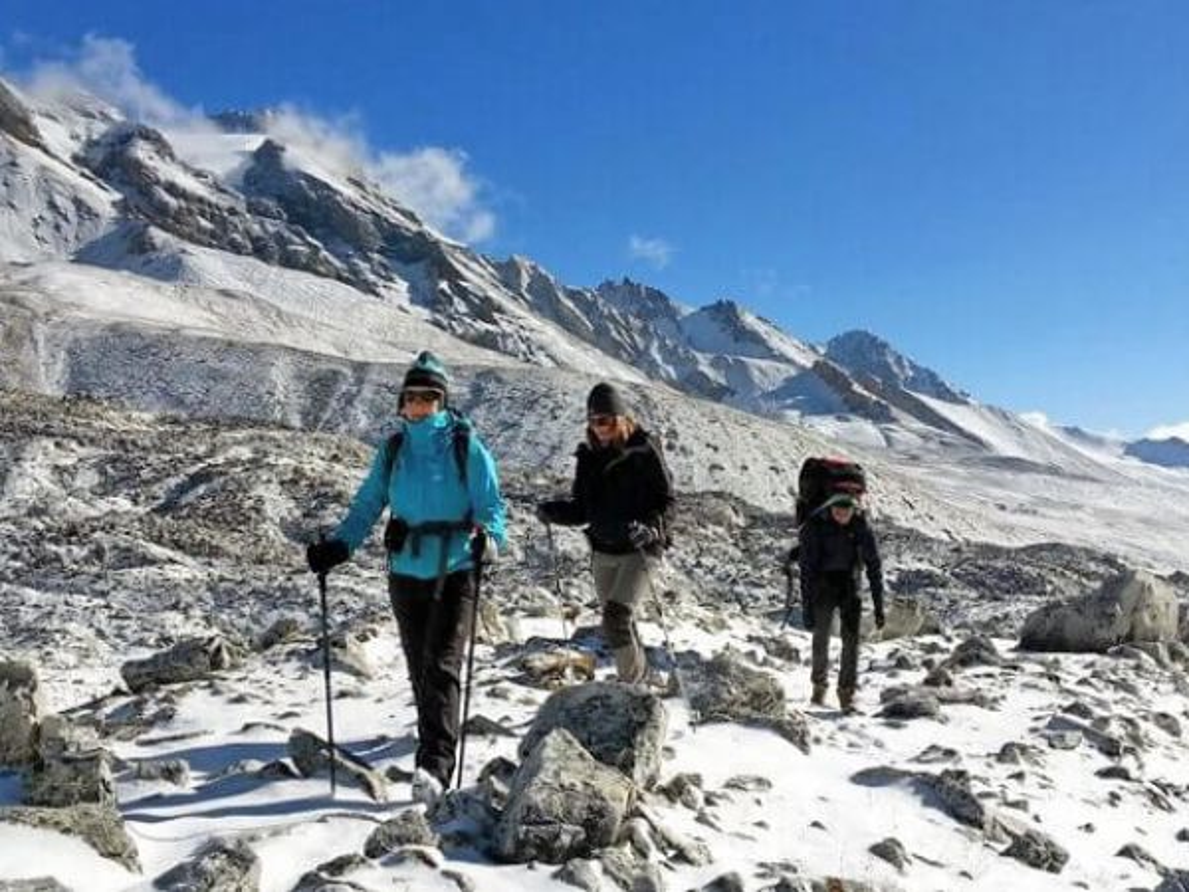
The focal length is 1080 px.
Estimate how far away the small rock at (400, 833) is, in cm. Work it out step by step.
Edge pixels: (363, 848), (436, 834)
Actual size ~ 36.6 cm
Apparent size = sqrt((436 - 363)**2 + (848 - 834)**2) = 74 px
Depth = focal length * actual size / apparent size = 1080 * 36.6 / 74 = 534.2 cm
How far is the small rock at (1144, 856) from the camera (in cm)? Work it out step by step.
Edge pixels: (1119, 848), (1167, 869)
Actual size ~ 35.6 cm
Apparent size = sqrt((1167 - 1119)**2 + (869 - 848)**2) = 52 px
Depth = focal length * actual size / apparent size = 1080 * 35.6 / 52 = 739.4 cm
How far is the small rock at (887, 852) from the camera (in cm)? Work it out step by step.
Edge pixels: (874, 842), (909, 864)
Actual size ~ 25.0 cm
Apparent size = sqrt((909 - 874)**2 + (864 - 842)**2) = 41 px
Depth = focal length * actual size / apparent size = 1080 * 25.0 / 41 = 658.5 cm
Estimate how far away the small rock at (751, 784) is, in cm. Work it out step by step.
Edge pixels: (724, 782), (772, 784)
Actual size ~ 33.2 cm
Apparent size = sqrt((772 - 724)**2 + (784 - 782)**2) = 48 px
Depth = focal length * actual size / apparent size = 1080 * 33.2 / 48 = 747.0 cm
